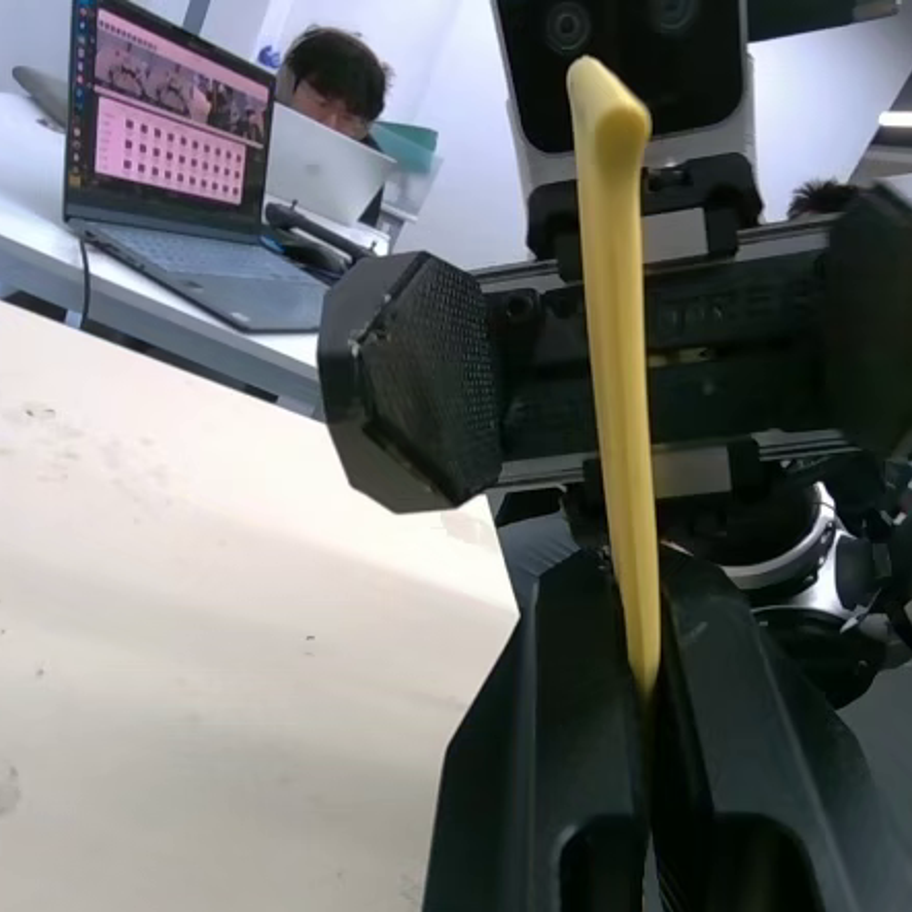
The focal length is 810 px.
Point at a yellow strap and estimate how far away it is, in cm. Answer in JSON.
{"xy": [610, 122], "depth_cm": 6.0}
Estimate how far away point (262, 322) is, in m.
0.865
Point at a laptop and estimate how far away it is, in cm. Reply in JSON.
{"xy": [171, 118], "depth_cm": 91.7}
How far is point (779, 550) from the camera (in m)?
0.268
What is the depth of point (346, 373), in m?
0.089
